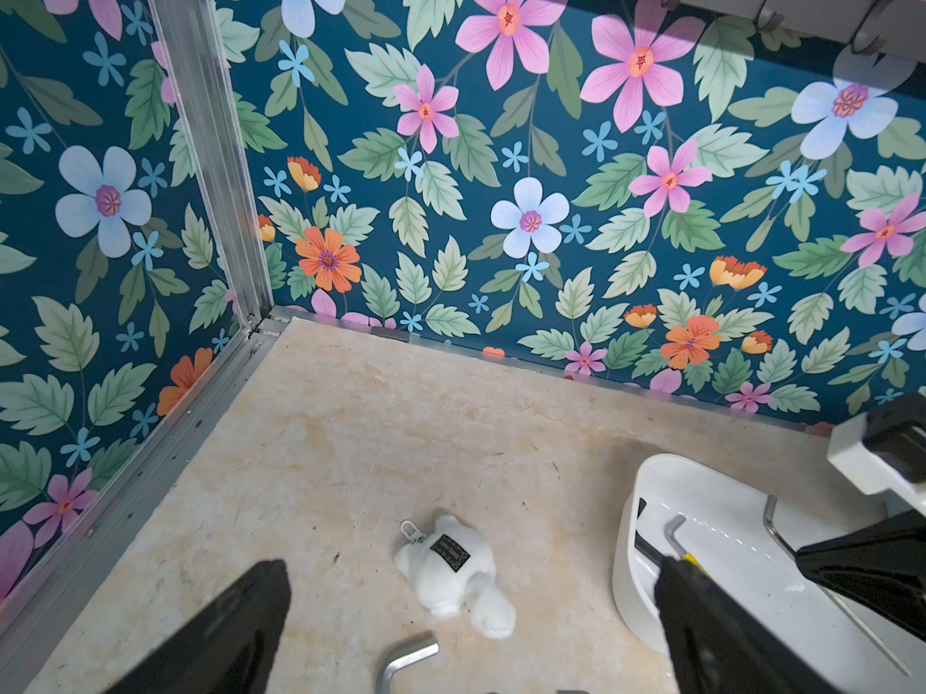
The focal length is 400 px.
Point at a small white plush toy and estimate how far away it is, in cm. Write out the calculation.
Location: (445, 563)
Edges: (425, 607), (494, 563)
Apparent size = sqrt((494 - 425)**2 + (607 - 563)**2) = 82 px
True size ~ 6.2 cm
Depth = focal length * true size / apparent size = 400 * 6.2 / 82 = 30.2 cm
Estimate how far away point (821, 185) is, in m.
0.399
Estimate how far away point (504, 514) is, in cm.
39.7
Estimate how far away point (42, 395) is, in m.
0.324
